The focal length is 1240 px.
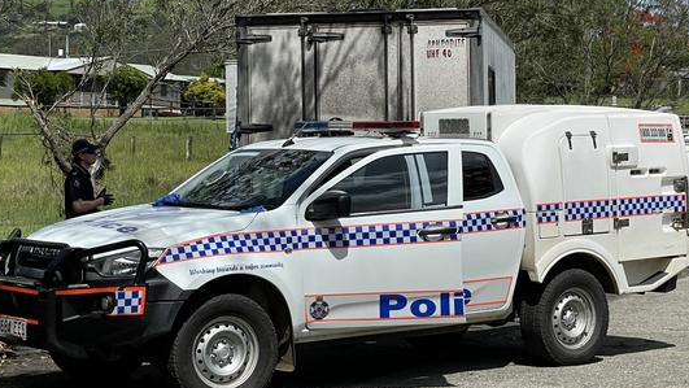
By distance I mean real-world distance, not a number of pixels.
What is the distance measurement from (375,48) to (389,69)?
258 mm

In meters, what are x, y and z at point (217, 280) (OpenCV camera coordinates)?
(-0.83, 0.57, 8.07)

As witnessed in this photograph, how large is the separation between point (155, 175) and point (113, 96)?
8.98 meters

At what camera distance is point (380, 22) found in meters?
12.7

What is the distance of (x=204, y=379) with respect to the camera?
7.96 m

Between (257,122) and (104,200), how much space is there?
9.83ft

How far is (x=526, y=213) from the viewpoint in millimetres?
9473

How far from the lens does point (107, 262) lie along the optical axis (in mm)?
7800

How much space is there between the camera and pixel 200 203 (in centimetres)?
900

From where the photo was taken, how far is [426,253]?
28.9 ft

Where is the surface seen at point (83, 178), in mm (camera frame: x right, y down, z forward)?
(-2211, -132, 10469)

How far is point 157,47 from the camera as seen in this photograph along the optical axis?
1382cm

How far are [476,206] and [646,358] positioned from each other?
2.15 metres

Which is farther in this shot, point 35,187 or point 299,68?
point 35,187

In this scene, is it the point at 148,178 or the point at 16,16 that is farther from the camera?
the point at 148,178

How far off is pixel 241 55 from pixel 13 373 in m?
4.72

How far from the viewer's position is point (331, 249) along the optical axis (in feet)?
27.7

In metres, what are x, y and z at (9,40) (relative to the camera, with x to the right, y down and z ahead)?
(-3.30, -1.51, 12.17)

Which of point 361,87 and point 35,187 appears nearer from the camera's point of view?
point 361,87

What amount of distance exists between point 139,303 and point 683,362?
4.59m

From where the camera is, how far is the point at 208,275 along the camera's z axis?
7.90m

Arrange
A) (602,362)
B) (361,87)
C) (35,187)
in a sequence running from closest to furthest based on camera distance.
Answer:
(602,362), (361,87), (35,187)

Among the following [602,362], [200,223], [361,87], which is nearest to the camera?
[200,223]
